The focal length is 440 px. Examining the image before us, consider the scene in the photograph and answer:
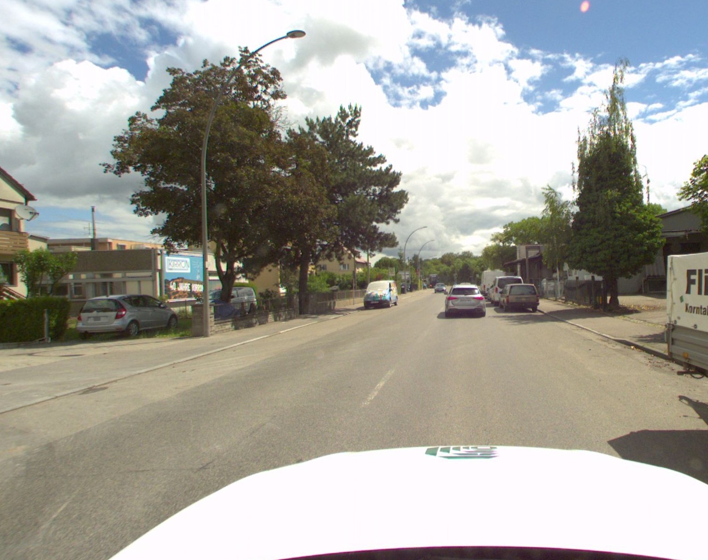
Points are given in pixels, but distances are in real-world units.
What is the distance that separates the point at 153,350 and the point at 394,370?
8.24 meters

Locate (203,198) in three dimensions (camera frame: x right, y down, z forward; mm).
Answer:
(-5822, -3272, 19850)

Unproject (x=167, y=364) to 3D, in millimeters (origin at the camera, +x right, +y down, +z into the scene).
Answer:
(-3970, 1871, 11040)

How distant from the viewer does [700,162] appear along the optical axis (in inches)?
387

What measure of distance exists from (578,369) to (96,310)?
55.2 ft

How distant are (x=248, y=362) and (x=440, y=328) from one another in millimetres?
6628

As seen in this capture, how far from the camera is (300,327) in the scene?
742 inches

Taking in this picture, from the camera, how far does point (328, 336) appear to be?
14.2m

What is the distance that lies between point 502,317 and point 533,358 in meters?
10.3

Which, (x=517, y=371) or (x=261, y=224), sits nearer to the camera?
(x=517, y=371)

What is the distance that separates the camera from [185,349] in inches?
527

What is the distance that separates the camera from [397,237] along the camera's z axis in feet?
101

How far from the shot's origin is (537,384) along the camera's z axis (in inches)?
238

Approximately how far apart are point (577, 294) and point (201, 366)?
1877cm

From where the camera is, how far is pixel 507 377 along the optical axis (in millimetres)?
6644

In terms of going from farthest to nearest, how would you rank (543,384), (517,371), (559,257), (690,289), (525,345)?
(559,257) → (525,345) → (517,371) → (543,384) → (690,289)

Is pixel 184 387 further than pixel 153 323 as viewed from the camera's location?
No

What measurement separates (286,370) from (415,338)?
4360 millimetres

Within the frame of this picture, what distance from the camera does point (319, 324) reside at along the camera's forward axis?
64.0 feet

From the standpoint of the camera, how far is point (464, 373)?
7124mm

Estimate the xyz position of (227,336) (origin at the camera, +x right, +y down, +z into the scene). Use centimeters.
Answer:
(-403, 187, 1618)

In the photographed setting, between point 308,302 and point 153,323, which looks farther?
point 308,302

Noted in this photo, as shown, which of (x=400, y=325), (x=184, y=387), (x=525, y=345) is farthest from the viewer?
(x=400, y=325)
